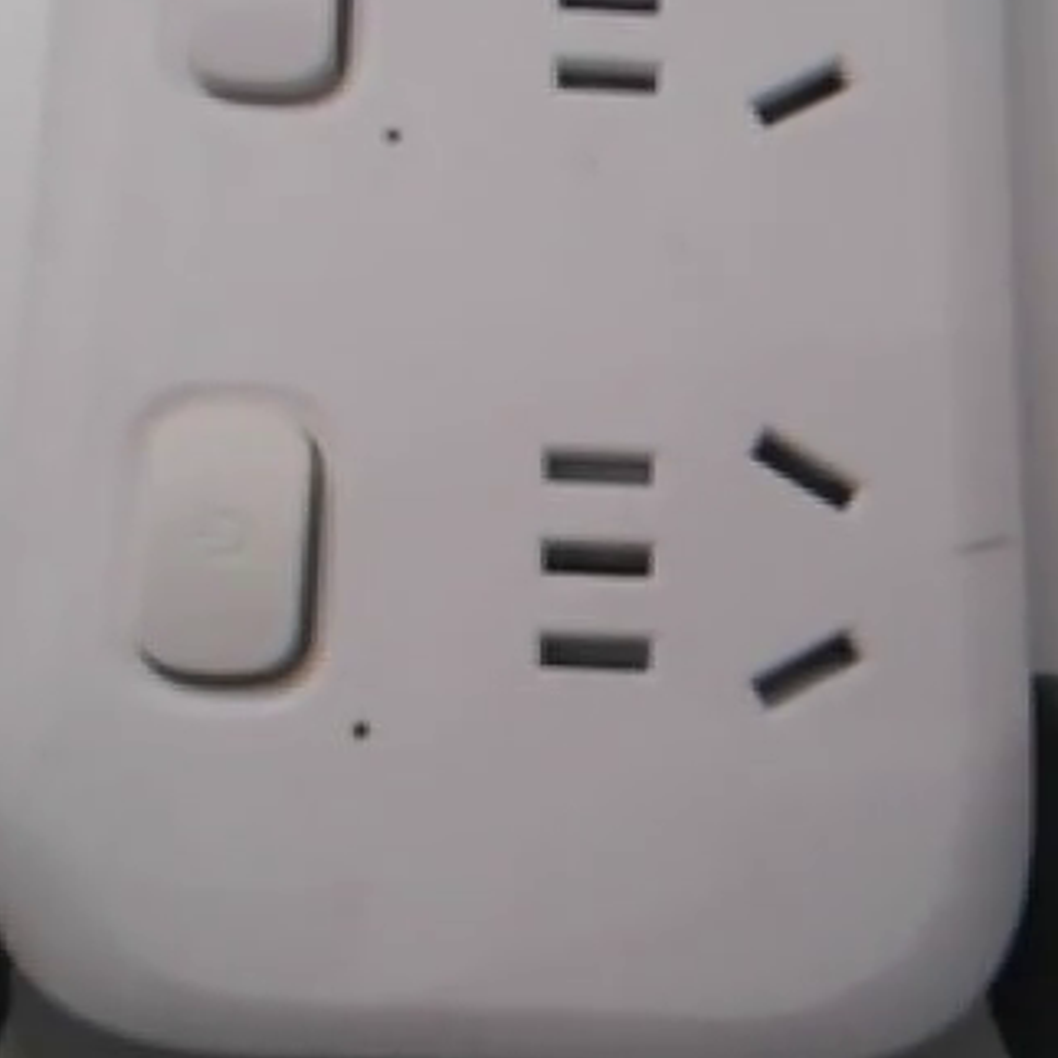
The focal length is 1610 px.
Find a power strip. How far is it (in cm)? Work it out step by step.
Pixel: (512, 656)
Endpoints: (24, 397), (1010, 397)
Apparent span = 1010 - 24 = 986 px
Physical span ~ 6.7 cm
Depth = focal length * physical span / apparent span = 1610 * 6.7 / 986 = 10.9 cm
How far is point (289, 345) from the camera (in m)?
0.108
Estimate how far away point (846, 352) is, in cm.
10.9
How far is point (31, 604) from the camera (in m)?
0.103
